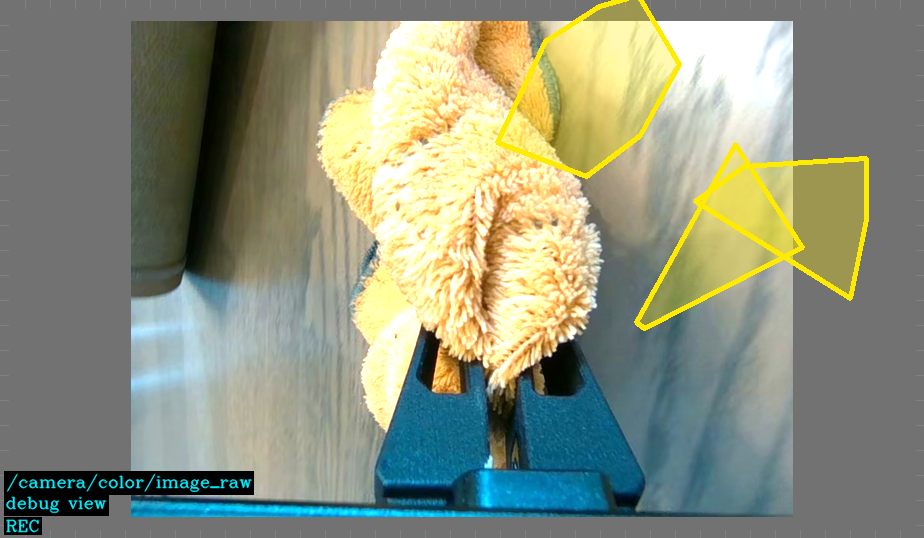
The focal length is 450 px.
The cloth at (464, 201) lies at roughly 86 mm from the camera.
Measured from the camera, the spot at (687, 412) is 119 mm away.
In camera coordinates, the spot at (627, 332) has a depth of 128 mm.
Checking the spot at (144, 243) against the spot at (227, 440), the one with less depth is the spot at (144, 243).
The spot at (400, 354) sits 113 mm from the camera.
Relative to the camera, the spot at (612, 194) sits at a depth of 125 mm.
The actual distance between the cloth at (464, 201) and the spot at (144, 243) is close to 314 mm.
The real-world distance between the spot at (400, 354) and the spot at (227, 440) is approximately 375 mm.
